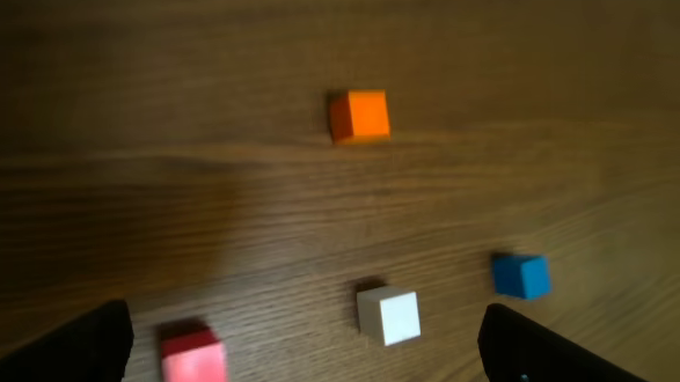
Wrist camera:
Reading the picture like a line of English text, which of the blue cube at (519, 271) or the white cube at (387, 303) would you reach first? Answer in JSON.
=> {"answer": "the white cube"}
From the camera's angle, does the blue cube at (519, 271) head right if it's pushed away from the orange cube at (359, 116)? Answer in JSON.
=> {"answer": "yes"}
